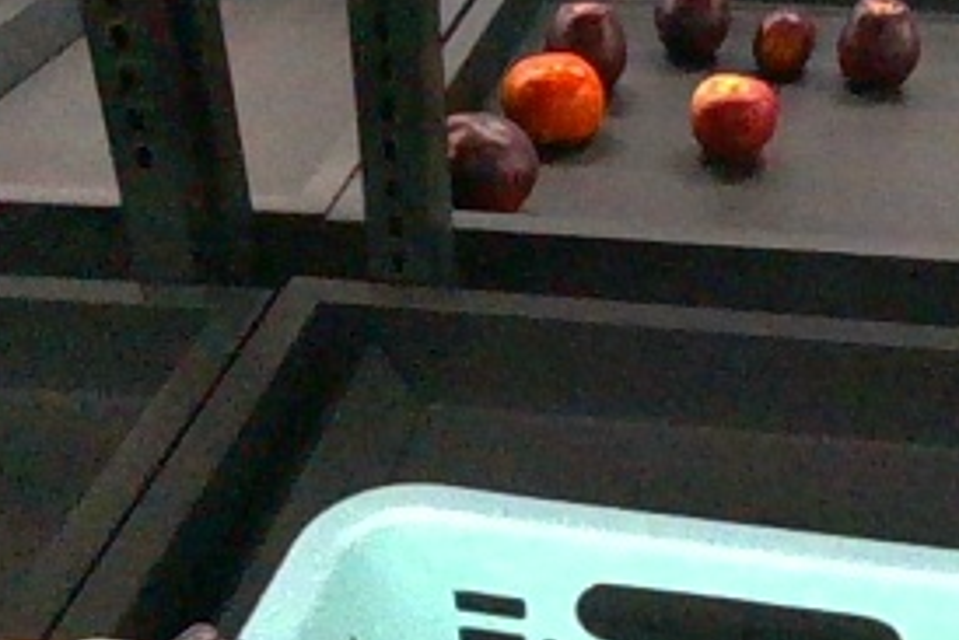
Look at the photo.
To fit around the small orange fruit @ [554, 96], the fingers should spread 0.09 m.
Seen from the camera, the dark purple fruit @ [694, 1] lies at a depth of 1.38 m.
A straight line from the small orange fruit @ [554, 96] to the dark purple fruit @ [694, 1] would be 0.27 m long.
